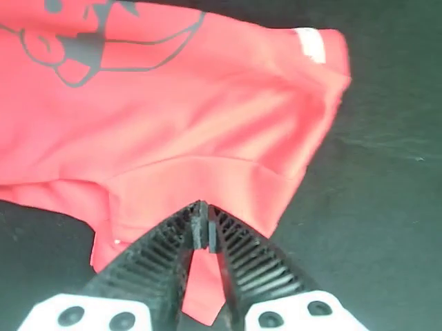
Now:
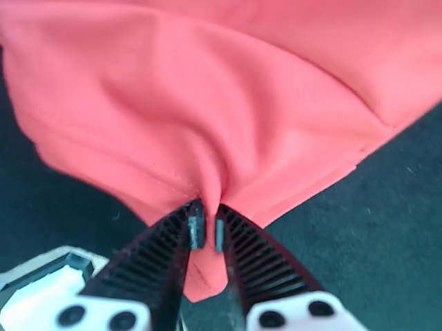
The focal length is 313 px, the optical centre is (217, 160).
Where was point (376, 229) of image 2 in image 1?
[311, 260]
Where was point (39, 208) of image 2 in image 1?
hidden
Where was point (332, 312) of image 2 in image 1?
on the gripper
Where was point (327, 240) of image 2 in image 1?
hidden
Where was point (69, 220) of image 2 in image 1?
hidden
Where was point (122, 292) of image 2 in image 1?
on the gripper
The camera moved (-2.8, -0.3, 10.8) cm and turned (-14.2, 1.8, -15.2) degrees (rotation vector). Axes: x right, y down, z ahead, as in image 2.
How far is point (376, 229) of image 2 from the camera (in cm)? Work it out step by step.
In image 1: (311, 260)
Lens distortion: small
With the camera's turn undone = (311, 260) rotated by (14.2, -1.8, 15.2) degrees = (278, 198)
Parallax in x = 278 - 376 = -98 px
Pixels from centre = 278 - 217 = 61 px
Depth = (focal length * move right - pixels from centre * move ahead) / parallax = (313 * (-2.8) - 61 * 10.8) / (-98) = (-876.4 - 658.8) / (-98) = -1535.2 / (-98) = 15.7 cm
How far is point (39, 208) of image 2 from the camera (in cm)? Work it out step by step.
In image 1: hidden, so can't triangulate
Depth by eye: about 16.8 cm
